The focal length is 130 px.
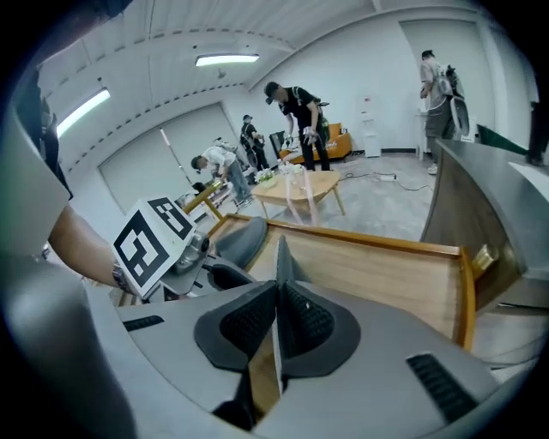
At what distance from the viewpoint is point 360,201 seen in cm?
130.2

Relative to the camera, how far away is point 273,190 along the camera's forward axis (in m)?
1.201

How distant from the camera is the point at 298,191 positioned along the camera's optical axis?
96.3 cm

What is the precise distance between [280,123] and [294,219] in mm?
3188

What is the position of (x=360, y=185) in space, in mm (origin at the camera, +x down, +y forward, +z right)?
(-436, 1527, 1044)

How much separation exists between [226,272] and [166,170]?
3632mm

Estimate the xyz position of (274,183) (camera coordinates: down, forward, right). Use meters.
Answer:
(-0.371, 1.319, -0.064)

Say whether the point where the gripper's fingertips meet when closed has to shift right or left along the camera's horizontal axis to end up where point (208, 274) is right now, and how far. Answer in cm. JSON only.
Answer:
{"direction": "left", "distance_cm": 8.3}

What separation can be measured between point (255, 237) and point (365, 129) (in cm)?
279.1

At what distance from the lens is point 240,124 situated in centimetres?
305.0

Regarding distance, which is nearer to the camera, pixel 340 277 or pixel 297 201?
pixel 340 277

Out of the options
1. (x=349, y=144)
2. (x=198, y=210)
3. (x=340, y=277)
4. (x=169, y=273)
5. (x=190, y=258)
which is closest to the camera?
(x=169, y=273)

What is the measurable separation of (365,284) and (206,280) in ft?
0.660

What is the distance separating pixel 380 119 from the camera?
171.2 cm

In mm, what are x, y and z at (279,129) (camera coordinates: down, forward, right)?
(-2612, 3341, -57)

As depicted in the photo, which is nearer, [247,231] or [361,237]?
[361,237]

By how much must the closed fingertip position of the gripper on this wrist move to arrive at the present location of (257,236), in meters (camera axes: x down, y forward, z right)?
(-0.012, 0.193, -0.048)

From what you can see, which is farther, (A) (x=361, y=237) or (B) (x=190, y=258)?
(A) (x=361, y=237)

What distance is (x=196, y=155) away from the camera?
107.48 inches

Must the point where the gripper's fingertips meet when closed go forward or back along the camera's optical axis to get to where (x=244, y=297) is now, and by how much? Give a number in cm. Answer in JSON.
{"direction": "back", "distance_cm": 2.7}

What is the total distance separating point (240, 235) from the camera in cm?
30.1

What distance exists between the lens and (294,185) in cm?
98.7

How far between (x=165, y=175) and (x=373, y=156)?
178.37 inches

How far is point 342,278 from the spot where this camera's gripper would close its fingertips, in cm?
11.9

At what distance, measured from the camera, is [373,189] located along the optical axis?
135.3 cm

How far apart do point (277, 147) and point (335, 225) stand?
2971mm

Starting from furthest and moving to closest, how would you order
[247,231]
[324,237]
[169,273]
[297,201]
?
[297,201], [247,231], [324,237], [169,273]
